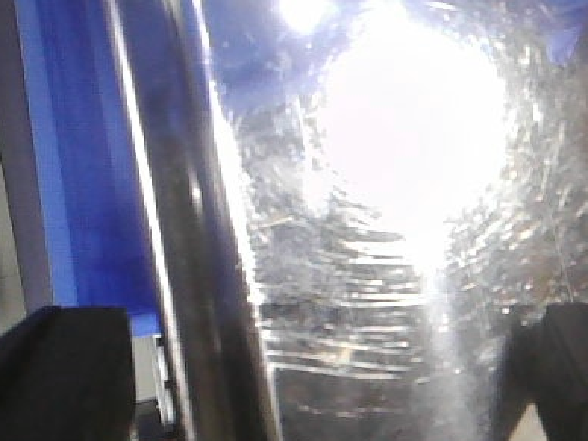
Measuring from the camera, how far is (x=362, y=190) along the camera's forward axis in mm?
158

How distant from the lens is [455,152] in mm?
161

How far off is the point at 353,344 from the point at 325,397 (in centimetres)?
1.1

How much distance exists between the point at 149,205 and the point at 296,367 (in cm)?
4.3

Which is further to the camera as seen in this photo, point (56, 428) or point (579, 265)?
point (579, 265)

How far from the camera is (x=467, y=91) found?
0.534 ft

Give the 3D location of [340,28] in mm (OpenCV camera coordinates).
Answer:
(10, -42, 161)

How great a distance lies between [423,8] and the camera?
16.3 centimetres

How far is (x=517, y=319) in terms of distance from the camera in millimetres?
154

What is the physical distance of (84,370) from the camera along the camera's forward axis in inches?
4.00

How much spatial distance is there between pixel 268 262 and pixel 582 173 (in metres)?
0.072

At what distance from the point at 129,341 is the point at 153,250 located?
35 mm

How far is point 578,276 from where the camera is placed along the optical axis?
16.1 cm

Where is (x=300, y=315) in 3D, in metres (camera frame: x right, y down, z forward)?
(0.001, 0.019, 0.154)

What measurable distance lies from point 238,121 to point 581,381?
0.089 meters

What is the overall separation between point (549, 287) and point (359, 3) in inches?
2.88

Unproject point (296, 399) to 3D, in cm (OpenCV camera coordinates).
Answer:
(0.1, 3.4, 15.2)

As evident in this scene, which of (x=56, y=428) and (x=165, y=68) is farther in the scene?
(x=165, y=68)

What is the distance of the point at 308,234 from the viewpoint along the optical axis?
15.6cm

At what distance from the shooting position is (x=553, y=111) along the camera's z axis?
0.165 m
